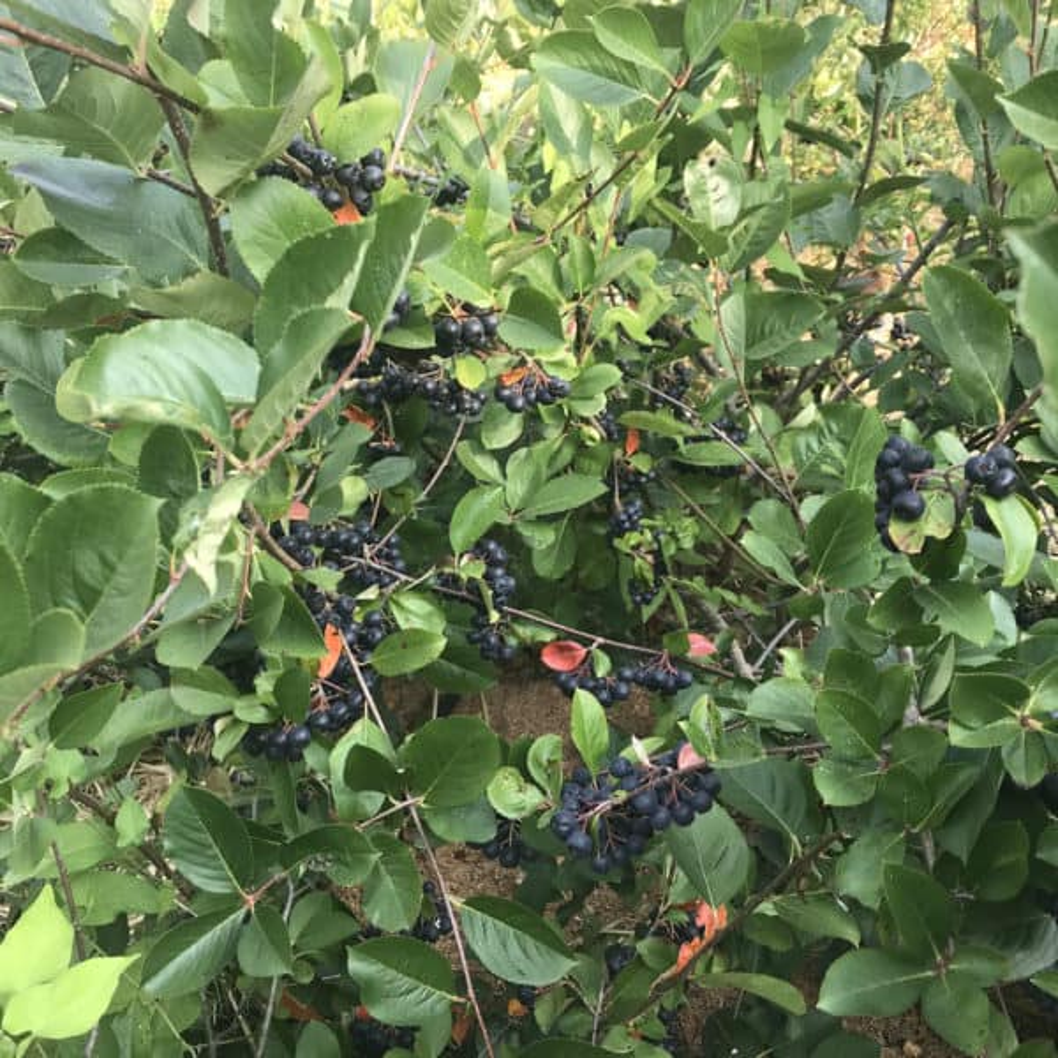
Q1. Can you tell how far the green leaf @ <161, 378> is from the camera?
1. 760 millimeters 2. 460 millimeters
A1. 2.

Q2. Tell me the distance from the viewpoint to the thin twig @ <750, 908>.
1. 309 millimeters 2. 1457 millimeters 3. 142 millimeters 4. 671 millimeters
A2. 4.

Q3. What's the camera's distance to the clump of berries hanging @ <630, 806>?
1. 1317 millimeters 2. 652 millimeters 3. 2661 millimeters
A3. 2.

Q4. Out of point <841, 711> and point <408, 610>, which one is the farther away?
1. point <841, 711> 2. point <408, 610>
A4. 2.

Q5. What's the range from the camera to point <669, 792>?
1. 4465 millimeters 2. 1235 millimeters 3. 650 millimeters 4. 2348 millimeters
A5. 3.

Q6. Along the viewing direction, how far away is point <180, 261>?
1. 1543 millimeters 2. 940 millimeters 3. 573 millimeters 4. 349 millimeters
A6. 3.

